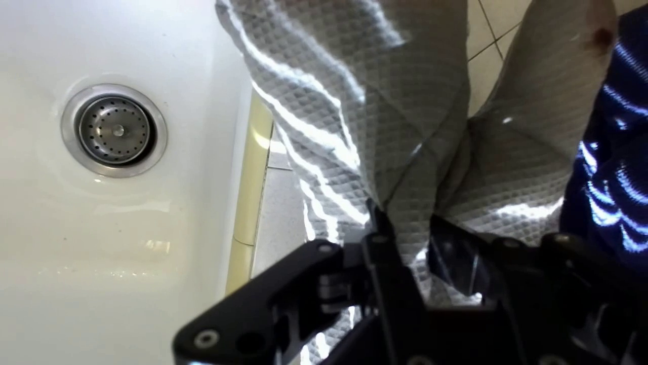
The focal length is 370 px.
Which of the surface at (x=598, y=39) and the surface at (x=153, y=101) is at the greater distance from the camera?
the surface at (x=153, y=101)

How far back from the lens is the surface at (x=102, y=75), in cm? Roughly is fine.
43 centimetres

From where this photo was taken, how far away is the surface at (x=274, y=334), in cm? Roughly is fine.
9 centimetres

